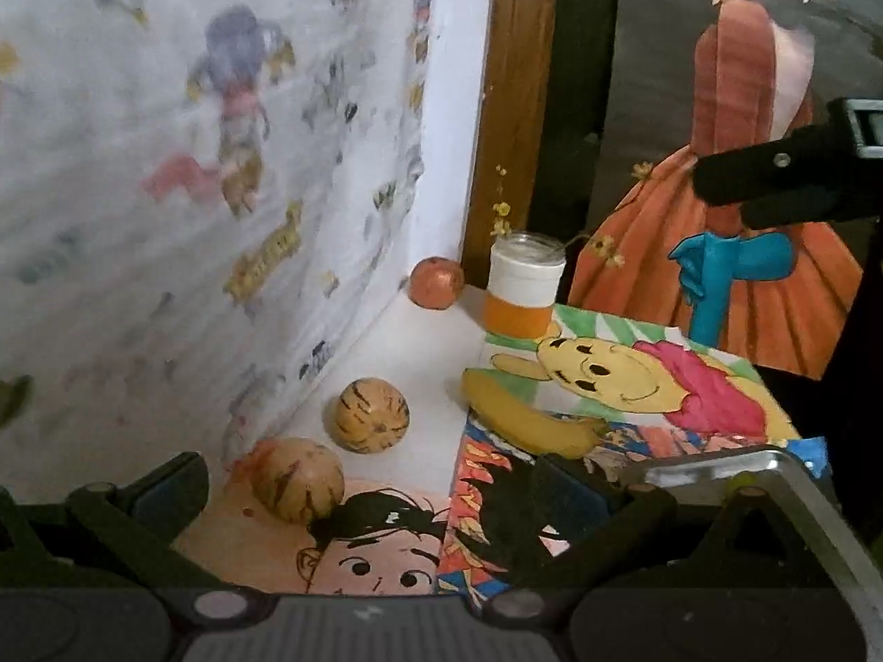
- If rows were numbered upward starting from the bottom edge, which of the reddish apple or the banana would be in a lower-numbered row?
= the banana
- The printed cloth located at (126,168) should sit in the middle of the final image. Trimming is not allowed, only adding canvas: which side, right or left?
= left
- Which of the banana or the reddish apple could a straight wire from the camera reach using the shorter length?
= the banana
